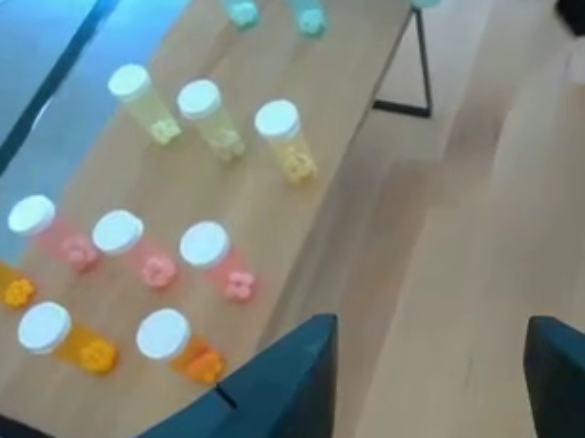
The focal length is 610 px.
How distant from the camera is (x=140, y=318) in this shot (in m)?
0.406

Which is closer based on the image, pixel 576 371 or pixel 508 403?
pixel 576 371

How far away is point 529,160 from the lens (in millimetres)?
557

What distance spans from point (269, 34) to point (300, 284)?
216 millimetres

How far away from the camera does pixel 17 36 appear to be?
2417 mm

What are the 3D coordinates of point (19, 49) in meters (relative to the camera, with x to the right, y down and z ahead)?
(-0.971, -0.608, 2.372)

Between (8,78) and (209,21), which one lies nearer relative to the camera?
(209,21)

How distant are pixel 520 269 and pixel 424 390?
5.25 inches

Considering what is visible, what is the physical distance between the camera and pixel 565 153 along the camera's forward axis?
0.551m

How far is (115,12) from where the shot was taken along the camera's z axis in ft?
7.765

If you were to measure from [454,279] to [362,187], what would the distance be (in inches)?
5.27

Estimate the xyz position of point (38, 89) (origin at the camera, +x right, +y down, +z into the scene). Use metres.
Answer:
(-0.853, -0.439, 2.227)

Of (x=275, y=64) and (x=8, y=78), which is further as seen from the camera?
(x=8, y=78)

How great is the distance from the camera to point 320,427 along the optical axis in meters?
0.090

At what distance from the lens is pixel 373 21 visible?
49.3 cm

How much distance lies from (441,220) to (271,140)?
0.761ft

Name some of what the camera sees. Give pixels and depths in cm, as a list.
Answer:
- shelf [337,109]: 45.4 cm

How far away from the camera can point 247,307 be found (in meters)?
0.391
